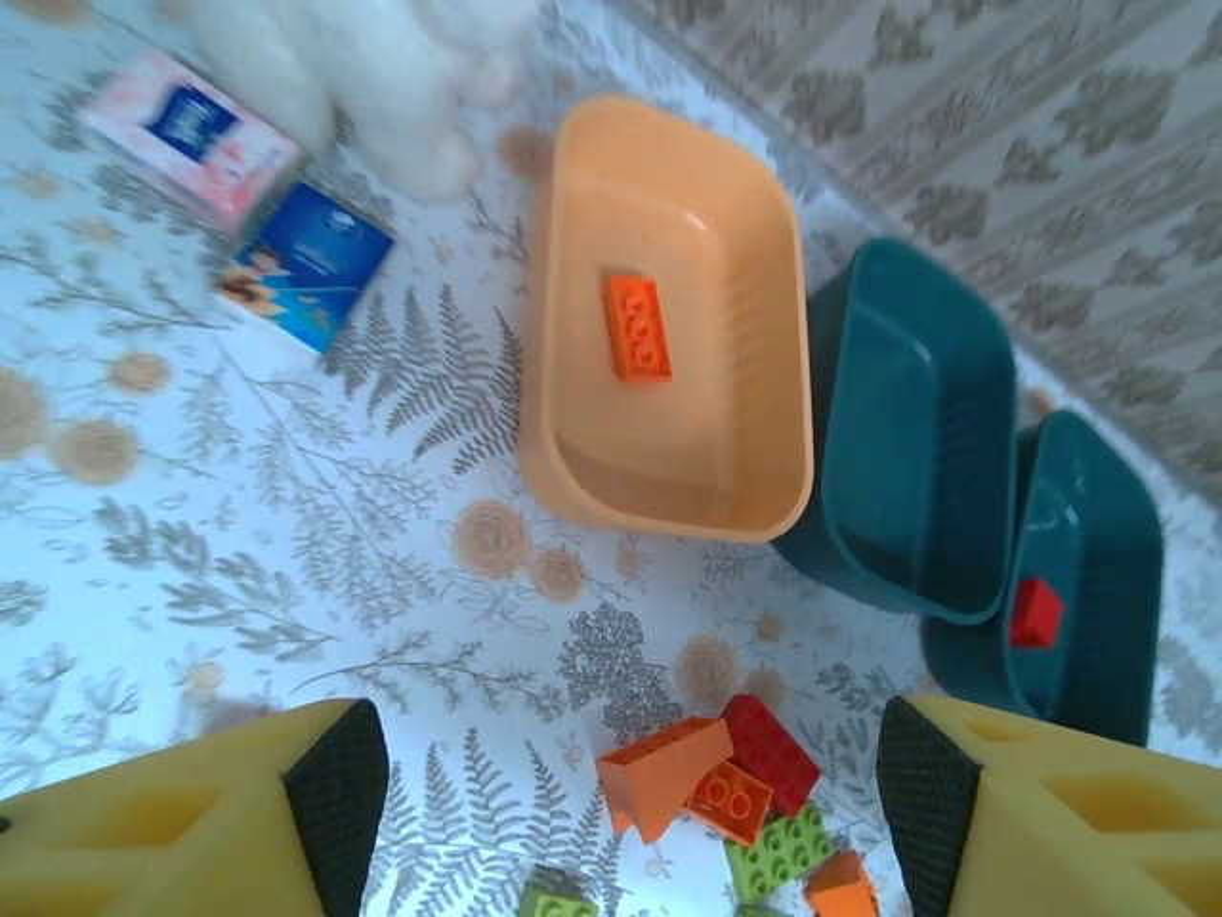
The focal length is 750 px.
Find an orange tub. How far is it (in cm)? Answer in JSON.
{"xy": [701, 453], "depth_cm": 45.5}
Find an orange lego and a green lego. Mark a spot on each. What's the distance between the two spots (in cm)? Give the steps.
Orange lego: pixel (655, 772), depth: about 36.0 cm
Green lego: pixel (795, 841), depth: about 41.3 cm
Offset in the image plane: about 10.1 cm
Depth offset = 41.3 - 36.0 = 5.3 cm
Total distance = sqrt(offset in the image plane^2 + depth offset^2) = sqrt(10.1^2 + 5.3^2) = 11.4 cm
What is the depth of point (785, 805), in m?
0.407
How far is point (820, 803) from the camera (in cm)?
44.0
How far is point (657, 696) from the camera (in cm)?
40.6
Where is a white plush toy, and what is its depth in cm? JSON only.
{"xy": [392, 62], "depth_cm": 32.3}
